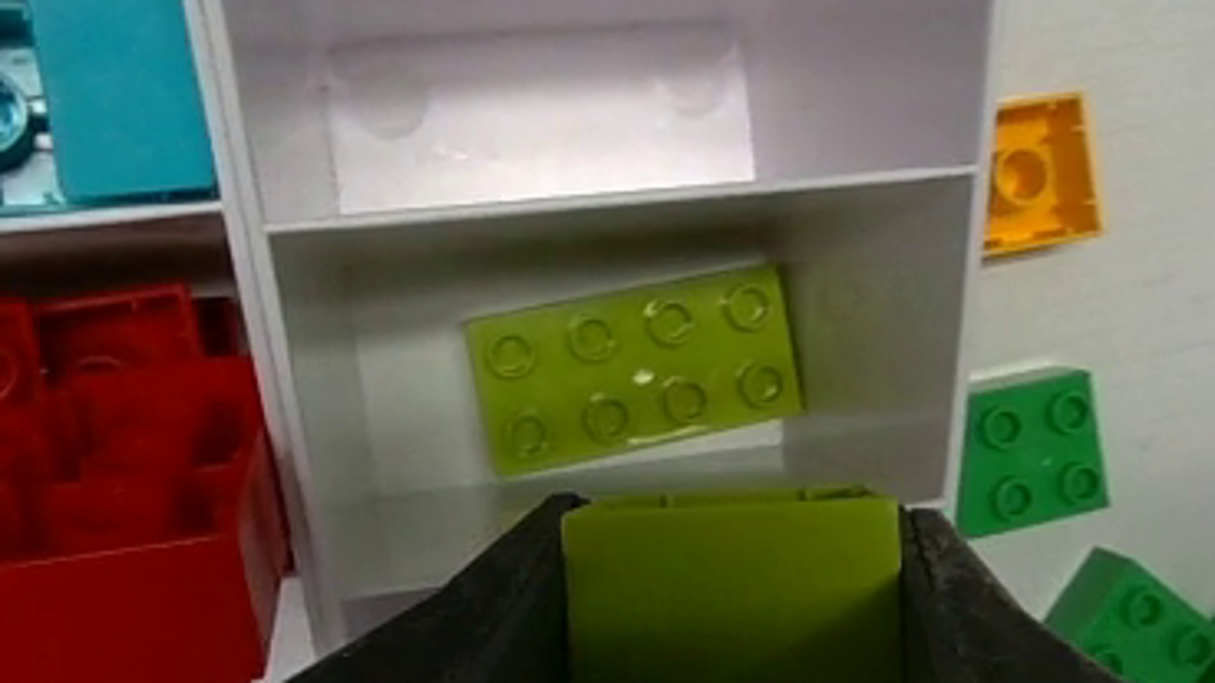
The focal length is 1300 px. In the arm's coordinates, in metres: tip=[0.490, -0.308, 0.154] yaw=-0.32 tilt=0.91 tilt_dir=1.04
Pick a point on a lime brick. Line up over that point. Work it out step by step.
Lime brick: at (728, 612)
Spot straight below the gripper: (747, 534)
Gap right in the image ≈ -0.005 m
Gap up in the image ≈ -0.006 m
Image right, in the arm's axes = (cos(yaw), sin(yaw)) = (cos(-0.32), sin(-0.32)) = (0.949, -0.315)
Image up, in the arm's axes = (-sin(yaw), cos(yaw)) = (0.315, 0.949)
Move = gap right × image right + gap up × image up = -0.005 × (0.949, -0.315) + (-0.006) × (0.315, 0.949) = (-0.007, -0.004) m
Target = tip + move = (0.490, -0.308) + (-0.007, -0.004) = (0.483, -0.312) m
Length of the move = √((-0.007)² + (-0.004)²) = 0.008 m
Lined up to begin with (within 0.02 m)? 0.008 < 0.02, so yes
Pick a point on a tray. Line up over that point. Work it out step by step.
Tray: at (556, 80)
Spot straight below the gripper: (747, 534)
Gap right in the image ≈ -0.012 m
Gap up in the image ≈ 0.080 m
Image right, in the arm's axes = (cos(yaw), sin(yaw)) = (cos(-0.32), sin(-0.32)) = (0.949, -0.315)
Image up, in the arm's axes = (-sin(yaw), cos(yaw)) = (0.315, 0.949)
Move = gap right × image right + gap up × image up = -0.012 × (0.949, -0.315) + 0.080 × (0.315, 0.949) = (0.014, 0.080) m
Target = tip + move = (0.490, -0.308) + (0.014, 0.080) = (0.504, -0.228) m
Length of the move = √(0.014² + 0.080²) = 0.081 m
Lined up to begin with (within 0.02 m)? 0.081 ≥ 0.02, so no
